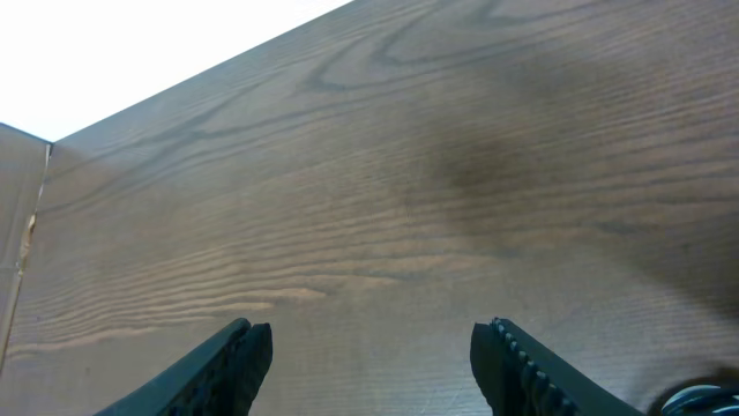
Depth of point (162, 65) minus depth of point (621, 83) (cm)?
Answer: About 20.6 centimetres.
Does point (255, 270) lie beyond 18 centimetres of the camera? Answer yes or no.
Answer: Yes.
Work out how far point (12, 264) is from the camera's viewpoint. [cm]
Answer: About 56.0 centimetres.
What's the distance from my viewpoint to point (296, 270) (cm)?
Answer: About 37.8 centimetres.
From where this photo was taken, how far away is point (415, 391) (cm)?
Answer: About 30.2 centimetres.
